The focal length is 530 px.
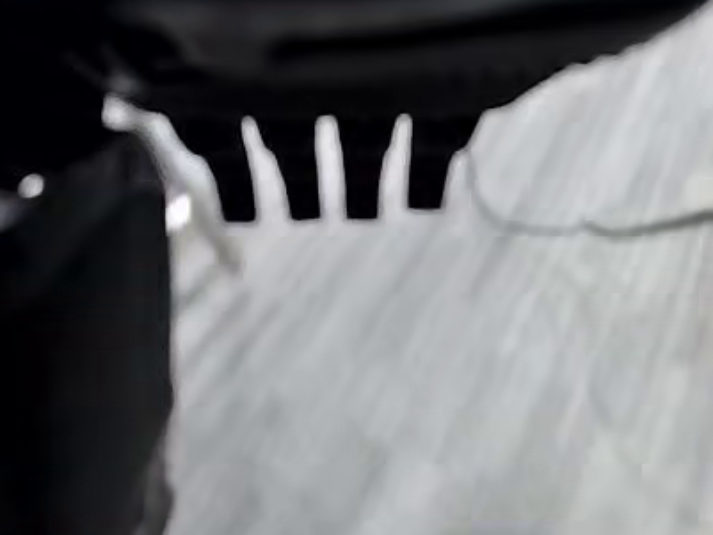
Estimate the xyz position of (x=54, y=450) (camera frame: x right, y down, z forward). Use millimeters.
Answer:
(-44, 27, 81)

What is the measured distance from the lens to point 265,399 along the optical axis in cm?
81.0

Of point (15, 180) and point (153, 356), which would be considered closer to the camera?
point (15, 180)

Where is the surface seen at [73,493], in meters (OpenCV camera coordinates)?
(-0.044, 0.035, 0.087)

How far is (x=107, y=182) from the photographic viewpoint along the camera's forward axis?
7.1 centimetres

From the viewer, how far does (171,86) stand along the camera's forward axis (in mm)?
62

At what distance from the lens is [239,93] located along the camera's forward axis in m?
0.064

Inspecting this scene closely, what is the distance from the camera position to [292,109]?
0.230 feet

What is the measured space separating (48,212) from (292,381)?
2.540ft

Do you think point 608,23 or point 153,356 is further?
point 153,356

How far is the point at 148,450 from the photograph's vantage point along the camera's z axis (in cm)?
9.4

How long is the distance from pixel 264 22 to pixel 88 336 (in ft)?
0.165

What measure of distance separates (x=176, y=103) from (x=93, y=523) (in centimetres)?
7.2

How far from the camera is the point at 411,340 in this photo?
32.28 inches

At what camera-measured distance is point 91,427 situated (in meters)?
0.085

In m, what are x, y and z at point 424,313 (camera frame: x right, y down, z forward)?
(0.105, 0.070, 0.835)

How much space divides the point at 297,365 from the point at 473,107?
2.557 ft

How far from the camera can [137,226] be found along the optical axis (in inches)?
3.01

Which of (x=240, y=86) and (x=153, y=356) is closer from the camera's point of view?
(x=240, y=86)

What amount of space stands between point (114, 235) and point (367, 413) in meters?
0.733

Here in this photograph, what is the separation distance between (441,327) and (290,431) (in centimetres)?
26.6
